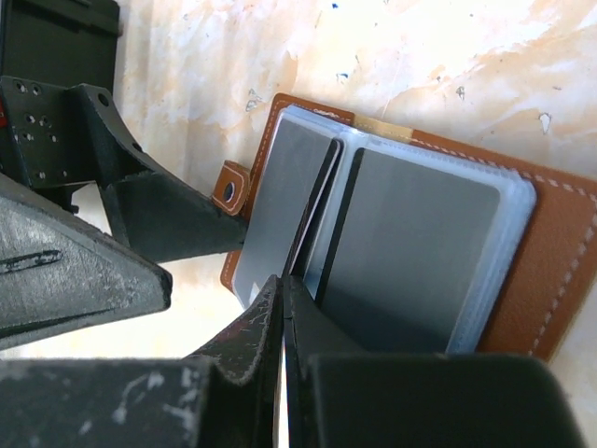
| shallower of the surface at (532, 173) and the surface at (386, 41) | The surface at (532, 173) |
| the surface at (500, 236) depth | 10.5 cm |
| range the surface at (446, 217) to the surface at (532, 173) | 2.6 cm |
| the surface at (48, 342) depth value | 38.3 cm |
| point-to-point distance the surface at (48, 342)–the surface at (80, 255) | 33.1 cm |
| estimated depth of the surface at (446, 217) | 11.5 cm |
| the surface at (297, 102) depth | 19.0 cm |
| the surface at (80, 255) distance from lens | 12.2 cm |
